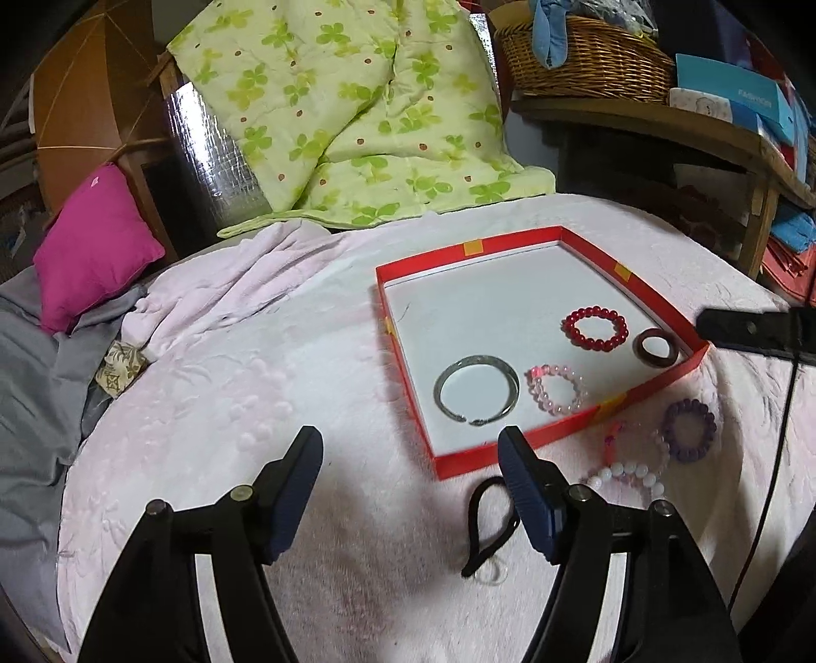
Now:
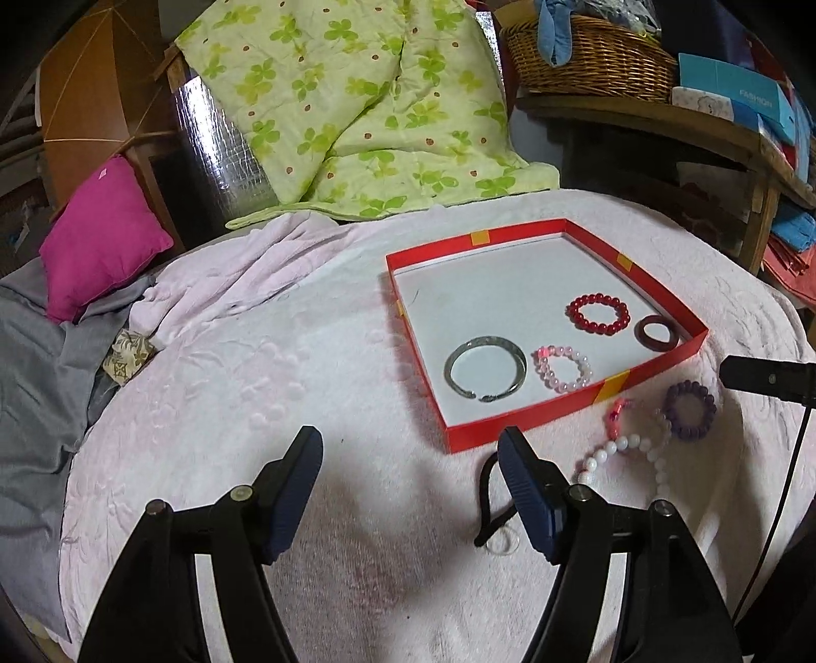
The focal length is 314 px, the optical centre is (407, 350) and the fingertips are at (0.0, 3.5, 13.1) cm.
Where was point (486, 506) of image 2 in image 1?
[475, 535]
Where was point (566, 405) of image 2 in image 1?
[561, 428]
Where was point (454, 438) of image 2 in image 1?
[443, 464]
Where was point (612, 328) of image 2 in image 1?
[610, 344]
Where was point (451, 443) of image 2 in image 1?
[439, 470]
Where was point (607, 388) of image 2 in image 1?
[604, 410]
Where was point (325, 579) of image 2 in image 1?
[313, 605]
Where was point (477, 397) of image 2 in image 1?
[467, 421]
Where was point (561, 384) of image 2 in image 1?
[555, 406]
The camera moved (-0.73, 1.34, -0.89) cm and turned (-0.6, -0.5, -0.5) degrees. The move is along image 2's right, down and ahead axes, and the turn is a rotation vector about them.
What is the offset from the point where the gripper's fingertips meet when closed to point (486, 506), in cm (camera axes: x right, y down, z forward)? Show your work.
Same point in image 1: (475, 535)
Lens distortion: too large to triangulate
Depth ≈ 17.0 cm
Right of the camera ≈ 4.8 cm
Down from the camera ≈ 9.5 cm
From the fingertips = (right, down, depth) − fingertips = (4.8, 9.5, 17.0) − (0.0, 3.5, 13.1) = (4.8, 6.0, 3.9) cm
If I closed now, would that point be between the fingertips? no
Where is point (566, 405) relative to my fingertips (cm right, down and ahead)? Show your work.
Same point in image 1: (561, 428)
Lens distortion: too large to triangulate
Depth ≈ 18.9 cm
Right of the camera ≈ 10.7 cm
Down from the camera ≈ 3.7 cm
From the fingertips = (right, down, depth) − fingertips = (10.7, 3.7, 18.9) − (0.0, 3.5, 13.1) = (10.7, 0.2, 5.8) cm
If I closed now, would that point be between the fingertips? no
